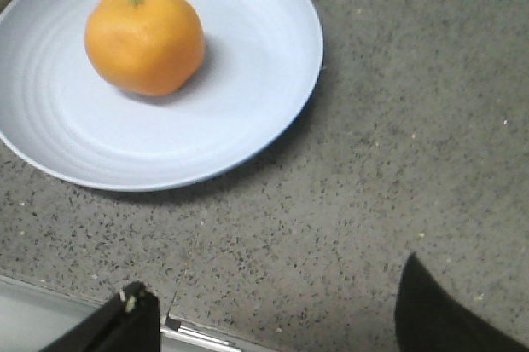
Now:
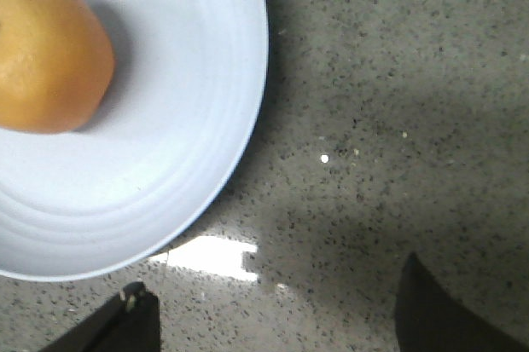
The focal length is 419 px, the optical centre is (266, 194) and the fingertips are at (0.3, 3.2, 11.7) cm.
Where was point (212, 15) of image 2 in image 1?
[276, 47]
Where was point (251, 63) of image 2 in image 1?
[304, 74]
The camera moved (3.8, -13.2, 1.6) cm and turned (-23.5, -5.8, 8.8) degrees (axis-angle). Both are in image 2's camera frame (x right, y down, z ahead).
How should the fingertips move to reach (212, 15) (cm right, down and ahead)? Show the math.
Same point in image 1: (276, 47)
Lens distortion: small
Without the rotation = (276, 47) rotated by (23.5, 5.8, -8.8) degrees = (283, -199)
Shift in y = -199 - 15 = -214 px
Pixels from centre = -199 - 194 = -393 px
Depth = (focal length * move down - pixels from centre * move ahead) / shift = (419 * (-13.2) - (-393) * 1.6) / (-214) = (-5530.8 - (-628.8)) / (-214) = -4902 / (-214) = 22.9 cm
Right of the camera = (x - centre x) * depth / focal length = (212 - 266) * 22.9 / 419 = -3.0 cm
Down from the camera = (y - centre y) * depth / focal length = (15 - 194) * 22.9 / 419 = -9.8 cm
Offset = (right, down, depth) - fingertips = (-3.0, -9.8, 22.9) - (0.3, 3.2, 11.7) = (-3.3, -13.0, 11.2) cm
Is that point where the fingertips would close? no
